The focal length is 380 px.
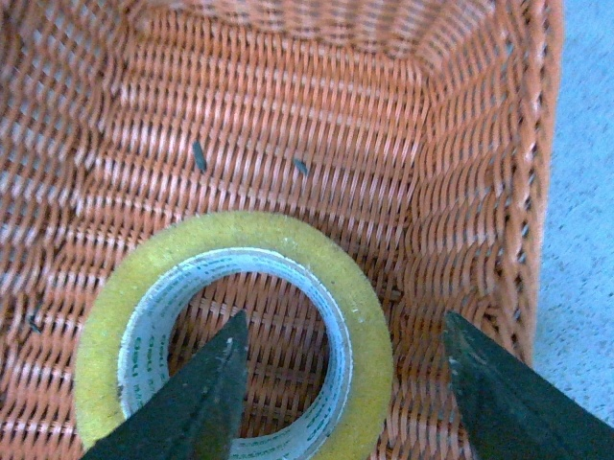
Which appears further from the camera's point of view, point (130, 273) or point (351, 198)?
point (351, 198)

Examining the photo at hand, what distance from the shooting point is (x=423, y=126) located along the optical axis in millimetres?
208

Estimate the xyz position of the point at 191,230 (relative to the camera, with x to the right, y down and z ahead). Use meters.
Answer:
(-0.042, -0.002, 0.136)

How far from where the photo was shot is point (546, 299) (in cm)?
20.5

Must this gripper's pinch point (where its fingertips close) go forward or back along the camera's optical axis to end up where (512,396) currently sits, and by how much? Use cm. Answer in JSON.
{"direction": "back", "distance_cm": 2.6}

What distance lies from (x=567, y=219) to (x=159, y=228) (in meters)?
0.223

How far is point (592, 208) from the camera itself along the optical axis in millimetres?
219

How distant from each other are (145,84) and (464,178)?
17.0 centimetres

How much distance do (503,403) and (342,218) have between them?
127 mm

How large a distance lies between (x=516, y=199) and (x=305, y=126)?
111mm

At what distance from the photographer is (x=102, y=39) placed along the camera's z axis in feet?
0.656

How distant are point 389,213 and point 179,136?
0.118m

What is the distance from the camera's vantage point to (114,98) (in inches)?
8.04

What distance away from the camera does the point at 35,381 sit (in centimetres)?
16.9

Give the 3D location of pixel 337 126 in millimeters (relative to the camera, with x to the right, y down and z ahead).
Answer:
(16, -59, 208)

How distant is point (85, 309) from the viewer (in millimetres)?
177

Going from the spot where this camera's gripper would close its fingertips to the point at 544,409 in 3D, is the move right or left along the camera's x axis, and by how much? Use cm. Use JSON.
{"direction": "right", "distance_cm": 3.4}

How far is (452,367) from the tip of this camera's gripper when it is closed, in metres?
0.032

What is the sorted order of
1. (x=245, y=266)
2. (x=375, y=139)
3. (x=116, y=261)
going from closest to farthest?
(x=245, y=266) → (x=116, y=261) → (x=375, y=139)

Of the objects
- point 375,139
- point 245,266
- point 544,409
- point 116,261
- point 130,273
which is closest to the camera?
point 544,409

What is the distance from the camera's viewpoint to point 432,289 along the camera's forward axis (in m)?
0.168

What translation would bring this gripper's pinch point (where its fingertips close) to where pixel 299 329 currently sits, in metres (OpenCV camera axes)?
(-0.012, 0.022, 0.081)

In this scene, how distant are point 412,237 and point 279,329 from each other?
0.256 ft

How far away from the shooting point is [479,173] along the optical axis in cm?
16.4

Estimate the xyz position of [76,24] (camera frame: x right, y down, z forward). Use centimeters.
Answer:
(-11.4, -10.4, 18.7)

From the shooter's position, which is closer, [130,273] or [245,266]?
[130,273]

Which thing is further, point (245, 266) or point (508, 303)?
point (245, 266)
